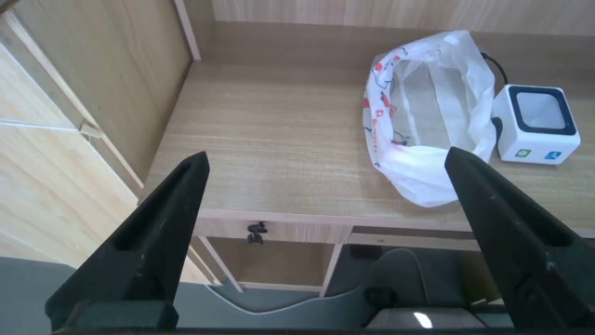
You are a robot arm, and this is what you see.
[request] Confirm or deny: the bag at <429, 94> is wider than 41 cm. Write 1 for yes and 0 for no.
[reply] 0
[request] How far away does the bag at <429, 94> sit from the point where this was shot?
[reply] 57.3 cm.
